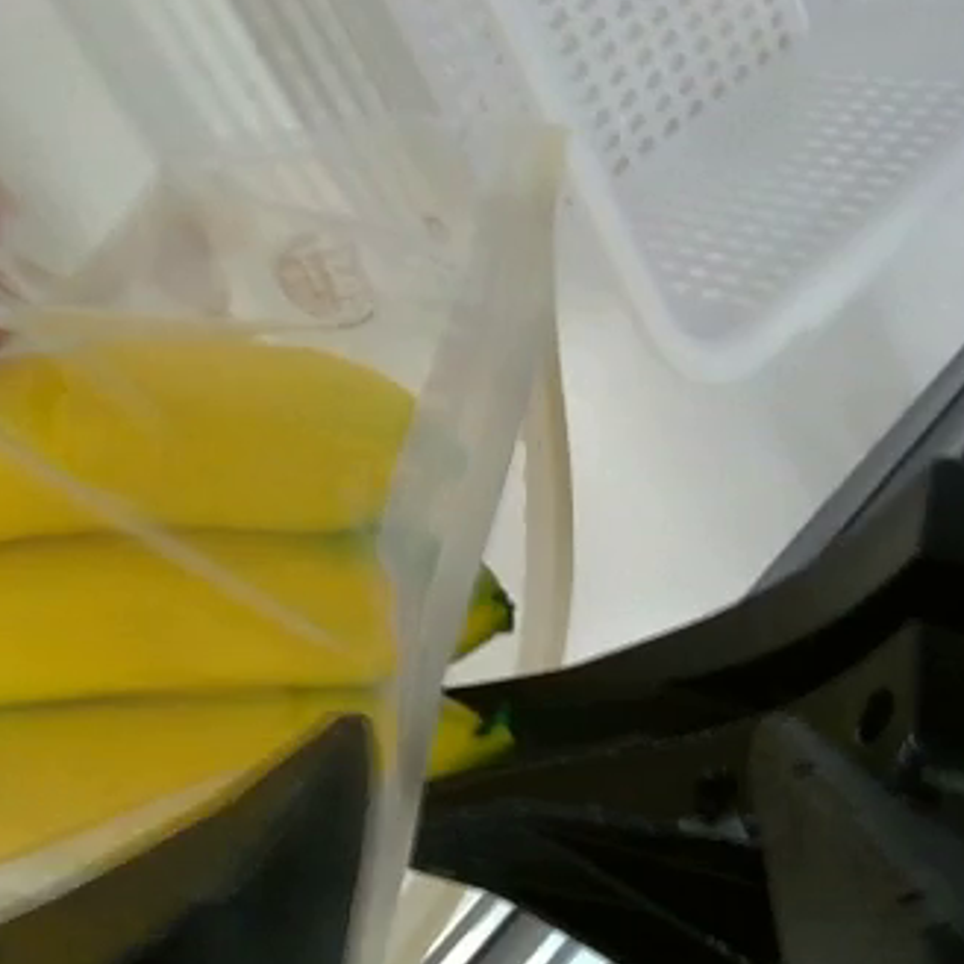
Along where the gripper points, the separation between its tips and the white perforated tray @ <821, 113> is 361 mm.
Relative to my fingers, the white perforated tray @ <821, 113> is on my right.
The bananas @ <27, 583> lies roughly 103 mm from the fingertips.
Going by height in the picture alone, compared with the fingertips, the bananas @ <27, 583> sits higher.
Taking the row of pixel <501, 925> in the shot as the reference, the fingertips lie above it.
